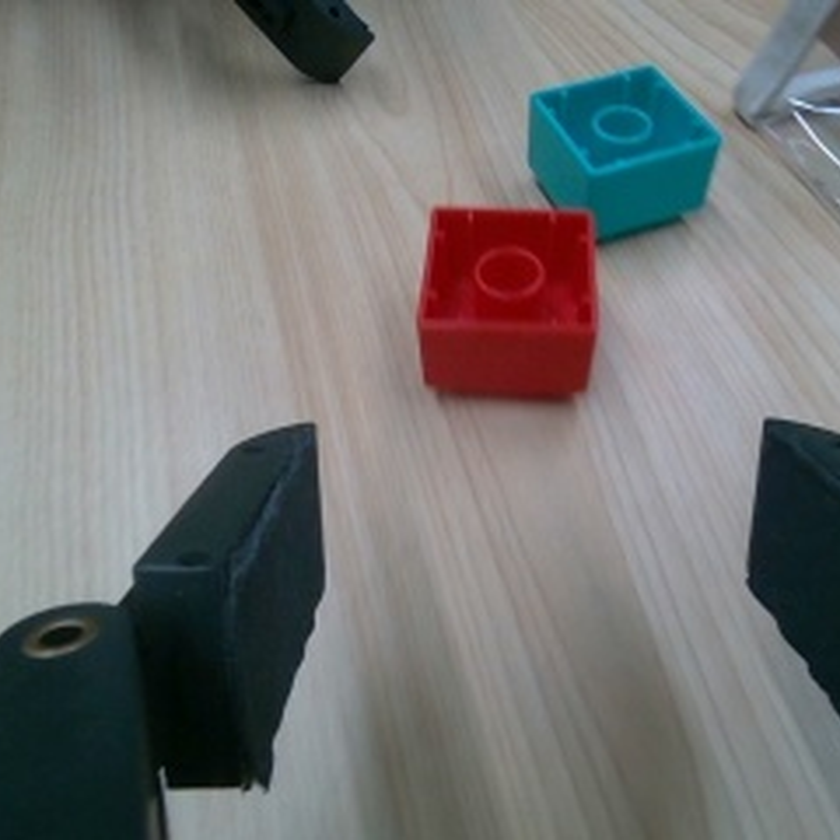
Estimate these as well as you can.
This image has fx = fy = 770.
<question>Suppose the teal block at <621, 141> gets bumped leftward in the photo. Does that move it toward the centre?</question>
<answer>yes</answer>
<question>To reach the teal block at <621, 141> from the image centre, should the gripper move towards or away from the image's left edge?</question>
<answer>away from</answer>
